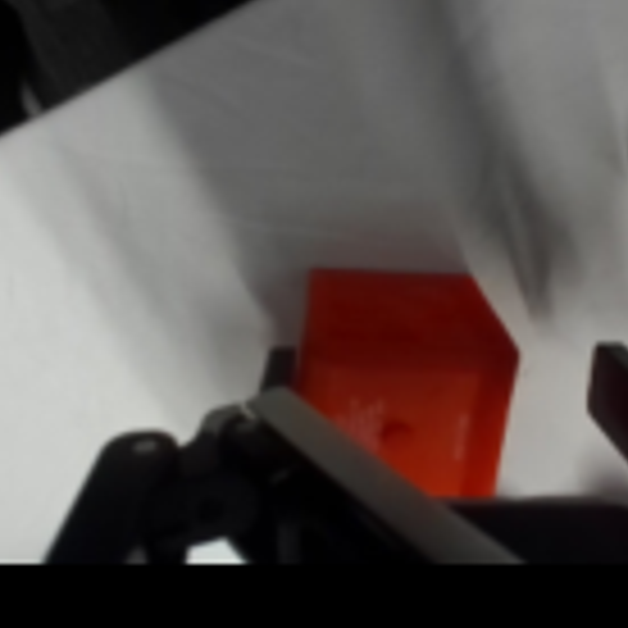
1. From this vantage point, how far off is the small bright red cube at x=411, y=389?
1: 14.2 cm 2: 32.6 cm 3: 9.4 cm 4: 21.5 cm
1: 14.2 cm
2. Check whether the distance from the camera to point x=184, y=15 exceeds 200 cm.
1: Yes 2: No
2: No
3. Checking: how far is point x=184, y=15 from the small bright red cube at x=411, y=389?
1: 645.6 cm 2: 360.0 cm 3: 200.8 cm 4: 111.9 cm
4: 111.9 cm
